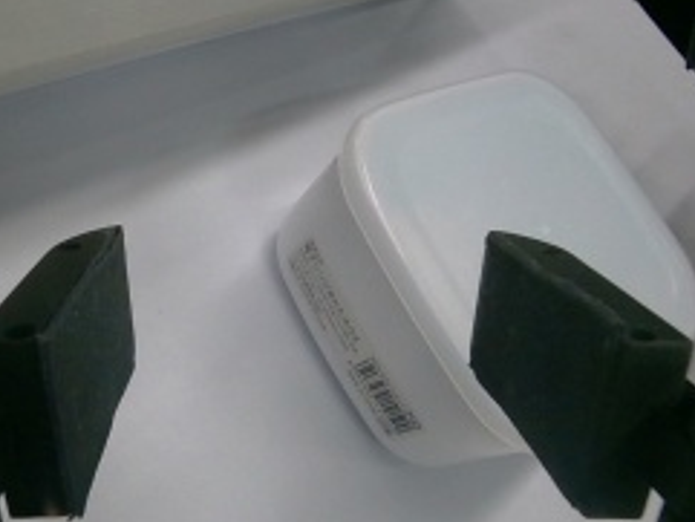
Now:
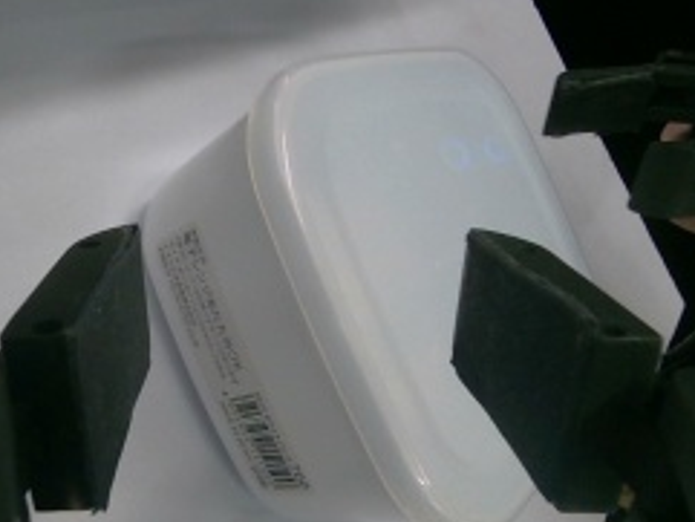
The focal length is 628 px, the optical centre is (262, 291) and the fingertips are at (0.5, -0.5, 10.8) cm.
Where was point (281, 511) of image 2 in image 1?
[407, 454]
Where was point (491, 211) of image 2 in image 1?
[566, 207]
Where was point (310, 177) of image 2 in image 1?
[388, 190]
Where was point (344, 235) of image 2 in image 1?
[420, 229]
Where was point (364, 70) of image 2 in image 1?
[427, 103]
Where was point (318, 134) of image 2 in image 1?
[392, 158]
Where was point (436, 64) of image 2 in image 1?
[501, 87]
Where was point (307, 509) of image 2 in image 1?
[427, 448]
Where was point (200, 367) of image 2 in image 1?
[328, 344]
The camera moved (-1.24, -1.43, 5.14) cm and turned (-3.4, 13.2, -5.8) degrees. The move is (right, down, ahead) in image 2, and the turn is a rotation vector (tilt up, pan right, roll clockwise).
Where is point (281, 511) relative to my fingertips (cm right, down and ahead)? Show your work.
Match in image 1: (407, 454)
Lens distortion: small
With the camera's turn undone = (407, 454) rotated by (3.4, -13.2, 5.8) degrees = (244, 418)
Disparity in y = 418 - 511 = -93 px
Pixels from centre = 418 - 291 = 127 px
Depth = (focal length * move down - pixels from centre * move ahead) / disparity = (628 * (-1.43) - 127 * 5.14) / (-93) = (-898.04 - 652.78) / (-93) = -1550.82 / (-93) = 16.7 cm
Right of the camera = (x - centre x) * depth / focal length = (281 - 262) * 16.7 / 628 = 0.5 cm
Down from the camera = (y - centre y) * depth / focal length = (511 - 291) * 16.7 / 628 = 5.9 cm
From the fingertips = (right, down, depth) - fingertips = (0.5, 5.9, 16.7) - (0.5, -0.5, 10.8) = (0.0, 6.4, 5.9) cm
Between the fingers? no
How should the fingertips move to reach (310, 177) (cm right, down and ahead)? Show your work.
Match in image 1: (388, 190)
Lens distortion: small
With the camera's turn undone = (388, 190) rotated by (3.4, -13.2, 5.8) degrees = (254, 160)
Disparity in x = 254 - 310 = -56 px
Pixels from centre = 254 - 262 = -8 px
Depth = (focal length * move right - pixels from centre * move ahead) / disparity = (628 * (-1.24) - (-8) * 5.14) / (-56) = (-778.72 - (-41.12)) / (-56) = -737.6 / (-56) = 13.2 cm
Right of the camera = (x - centre x) * depth / focal length = (310 - 262) * 13.2 / 628 = 1.0 cm
Down from the camera = (y - centre y) * depth / focal length = (177 - 291) * 13.2 / 628 = -2.4 cm
From the fingertips = (right, down, depth) - fingertips = (1.0, -2.4, 13.2) - (0.5, -0.5, 10.8) = (0.5, -1.9, 2.4) cm
Between the fingers? no
